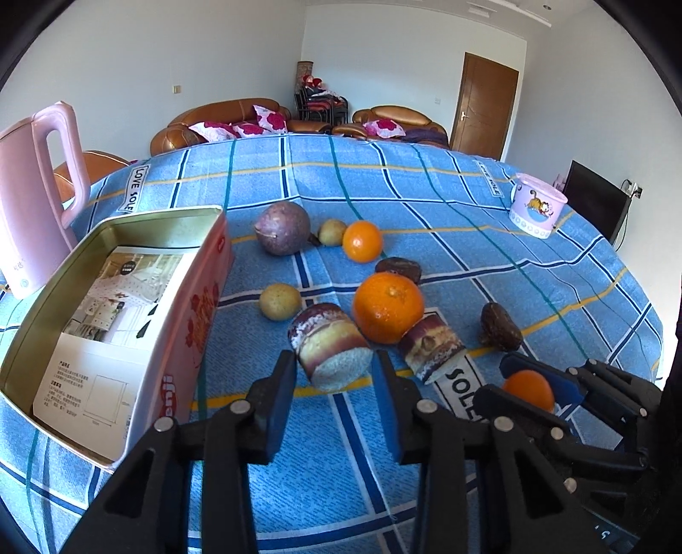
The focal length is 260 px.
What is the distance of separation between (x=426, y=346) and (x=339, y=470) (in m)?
0.08

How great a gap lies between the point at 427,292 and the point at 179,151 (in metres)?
0.41

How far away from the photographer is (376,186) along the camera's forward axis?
351mm

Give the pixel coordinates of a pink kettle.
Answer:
(33,200)

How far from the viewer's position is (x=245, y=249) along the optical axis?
0.747ft

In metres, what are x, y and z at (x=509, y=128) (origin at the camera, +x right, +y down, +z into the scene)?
(2.743, -2.542, 2.766)

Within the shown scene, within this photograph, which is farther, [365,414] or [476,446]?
[365,414]

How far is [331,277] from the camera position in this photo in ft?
0.68

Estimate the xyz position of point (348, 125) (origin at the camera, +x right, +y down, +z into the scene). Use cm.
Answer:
(20.3, -220.9, 296.2)

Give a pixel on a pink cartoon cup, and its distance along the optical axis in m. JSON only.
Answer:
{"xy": [538, 209], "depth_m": 0.302}

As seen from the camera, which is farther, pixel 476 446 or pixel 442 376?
pixel 442 376

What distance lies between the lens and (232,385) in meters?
0.13

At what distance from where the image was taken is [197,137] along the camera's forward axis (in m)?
1.74

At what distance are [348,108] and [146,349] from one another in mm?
4341

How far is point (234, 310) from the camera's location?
17.5 cm

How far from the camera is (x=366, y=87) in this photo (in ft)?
10.22

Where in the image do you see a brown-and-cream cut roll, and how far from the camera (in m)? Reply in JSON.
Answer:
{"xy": [330, 351], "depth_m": 0.107}

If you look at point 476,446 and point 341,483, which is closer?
point 476,446

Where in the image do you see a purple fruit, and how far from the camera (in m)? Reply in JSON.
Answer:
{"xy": [281, 227], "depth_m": 0.199}

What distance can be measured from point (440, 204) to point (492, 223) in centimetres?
8.5

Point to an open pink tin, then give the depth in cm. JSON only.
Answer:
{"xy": [114, 307], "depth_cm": 16.0}

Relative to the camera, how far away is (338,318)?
0.12 m
